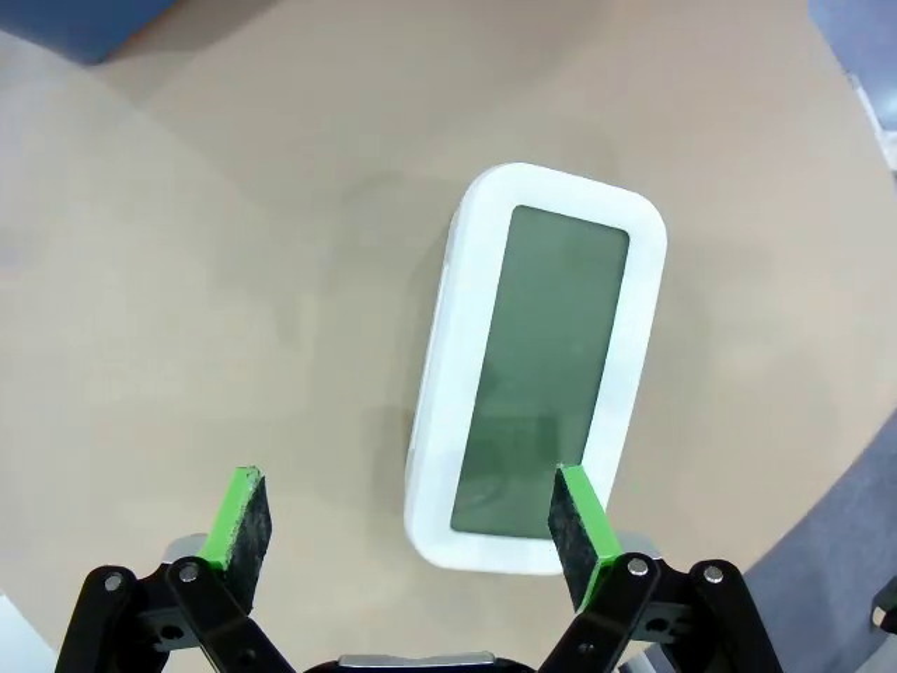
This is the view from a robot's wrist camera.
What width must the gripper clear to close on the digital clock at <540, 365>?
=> around 7.1 cm
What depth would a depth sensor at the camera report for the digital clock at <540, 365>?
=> around 16.1 cm
